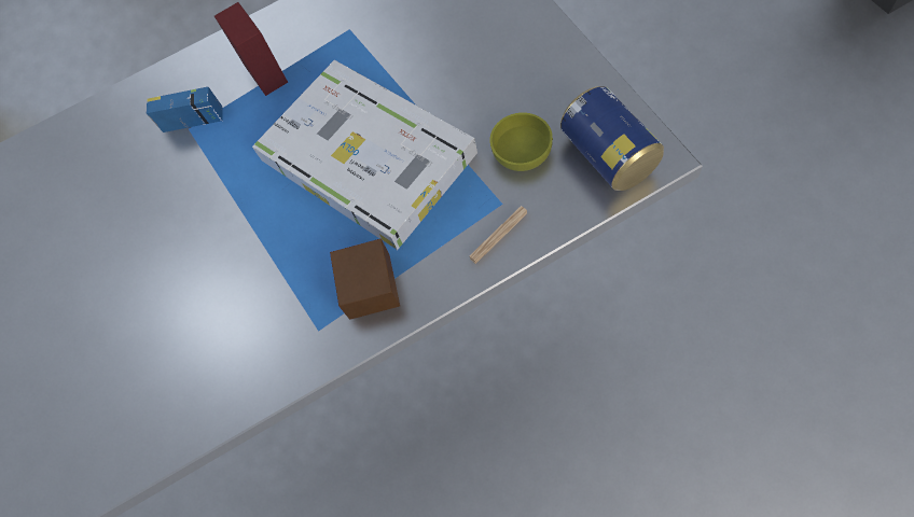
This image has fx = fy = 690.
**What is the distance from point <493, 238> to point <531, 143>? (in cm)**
14

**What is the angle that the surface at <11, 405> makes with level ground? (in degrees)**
0

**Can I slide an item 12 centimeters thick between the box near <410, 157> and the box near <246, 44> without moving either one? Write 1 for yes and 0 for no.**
0

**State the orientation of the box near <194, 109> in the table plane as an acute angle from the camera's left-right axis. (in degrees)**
8

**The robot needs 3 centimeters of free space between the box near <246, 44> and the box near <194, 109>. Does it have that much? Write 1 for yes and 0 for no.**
1

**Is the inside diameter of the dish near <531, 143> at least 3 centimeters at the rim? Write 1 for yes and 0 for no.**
1

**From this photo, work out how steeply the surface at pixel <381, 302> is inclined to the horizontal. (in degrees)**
90

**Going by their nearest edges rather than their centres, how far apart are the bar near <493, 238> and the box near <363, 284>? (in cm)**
9

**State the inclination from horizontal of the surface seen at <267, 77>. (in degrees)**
90

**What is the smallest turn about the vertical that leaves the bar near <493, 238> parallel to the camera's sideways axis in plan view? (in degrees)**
45

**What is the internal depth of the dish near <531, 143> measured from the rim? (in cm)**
2

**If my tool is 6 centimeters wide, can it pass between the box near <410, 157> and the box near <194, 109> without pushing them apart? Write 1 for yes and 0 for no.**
1

